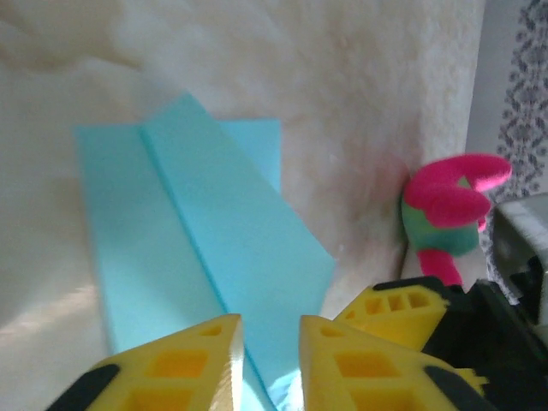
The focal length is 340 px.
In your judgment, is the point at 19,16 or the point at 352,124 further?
the point at 352,124

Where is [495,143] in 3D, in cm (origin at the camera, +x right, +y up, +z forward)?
(39.4, 11.3, 57.8)

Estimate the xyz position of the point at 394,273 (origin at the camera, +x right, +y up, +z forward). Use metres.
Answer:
(0.136, -0.070, 0.363)

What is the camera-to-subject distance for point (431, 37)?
0.328m

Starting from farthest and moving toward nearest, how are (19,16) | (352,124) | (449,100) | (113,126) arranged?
(449,100) → (352,124) → (113,126) → (19,16)

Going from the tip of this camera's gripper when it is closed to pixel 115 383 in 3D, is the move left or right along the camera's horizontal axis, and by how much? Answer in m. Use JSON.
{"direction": "left", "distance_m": 0.028}

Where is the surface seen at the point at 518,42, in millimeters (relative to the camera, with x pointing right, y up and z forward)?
(393, 261, 524)

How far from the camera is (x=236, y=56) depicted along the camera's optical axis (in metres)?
0.142

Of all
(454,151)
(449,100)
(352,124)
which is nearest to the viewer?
(352,124)

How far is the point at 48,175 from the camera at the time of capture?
95mm

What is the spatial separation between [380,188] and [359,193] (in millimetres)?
44

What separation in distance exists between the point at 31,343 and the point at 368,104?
23.6 cm

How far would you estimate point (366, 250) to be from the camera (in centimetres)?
28.9

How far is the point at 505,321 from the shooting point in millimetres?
161

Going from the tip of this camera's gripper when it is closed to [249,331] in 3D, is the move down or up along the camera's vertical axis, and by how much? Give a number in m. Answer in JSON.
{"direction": "down", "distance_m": 0.027}

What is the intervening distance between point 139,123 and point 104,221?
0.114 feet

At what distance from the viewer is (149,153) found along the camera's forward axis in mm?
118

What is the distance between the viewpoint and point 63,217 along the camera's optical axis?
101 mm

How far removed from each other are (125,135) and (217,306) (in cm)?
8.8

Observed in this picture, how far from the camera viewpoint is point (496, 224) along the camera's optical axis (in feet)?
0.506

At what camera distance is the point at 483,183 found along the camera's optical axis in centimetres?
32.3

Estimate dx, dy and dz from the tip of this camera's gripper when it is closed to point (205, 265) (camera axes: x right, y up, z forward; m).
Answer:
(-0.028, 0.010, 0.053)

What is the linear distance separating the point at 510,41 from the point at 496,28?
3.1 centimetres

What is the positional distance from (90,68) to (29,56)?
1.5 cm

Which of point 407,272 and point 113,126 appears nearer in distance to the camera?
point 113,126

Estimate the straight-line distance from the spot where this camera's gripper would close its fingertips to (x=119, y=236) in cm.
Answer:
6.1

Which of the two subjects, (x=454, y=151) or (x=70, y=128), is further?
(x=454, y=151)
